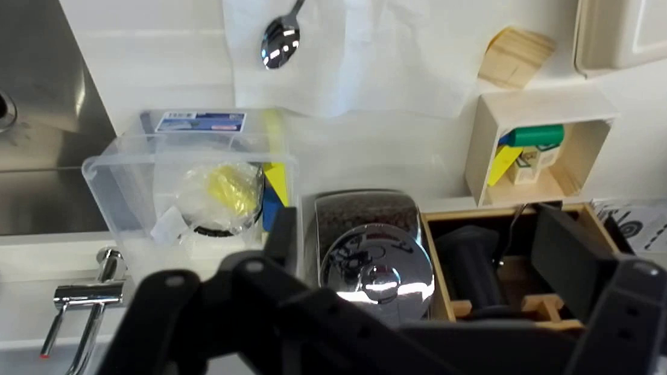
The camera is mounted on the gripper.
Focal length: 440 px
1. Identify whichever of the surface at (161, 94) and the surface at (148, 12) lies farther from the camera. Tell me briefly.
The surface at (161, 94), by depth.
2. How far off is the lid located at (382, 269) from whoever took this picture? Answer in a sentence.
It's about 48.9cm away.
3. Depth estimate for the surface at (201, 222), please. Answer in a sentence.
It's 59.0cm away.
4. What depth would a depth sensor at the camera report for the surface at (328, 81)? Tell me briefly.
About 47.3cm from the camera.
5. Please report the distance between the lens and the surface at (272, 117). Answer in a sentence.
I'd say 48.8cm.
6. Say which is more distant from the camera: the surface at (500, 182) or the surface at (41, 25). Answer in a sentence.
My answer is the surface at (500, 182).
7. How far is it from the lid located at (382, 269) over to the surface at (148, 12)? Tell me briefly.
Estimated: 35.3cm.
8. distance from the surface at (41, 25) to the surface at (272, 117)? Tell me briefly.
approx 23.8cm
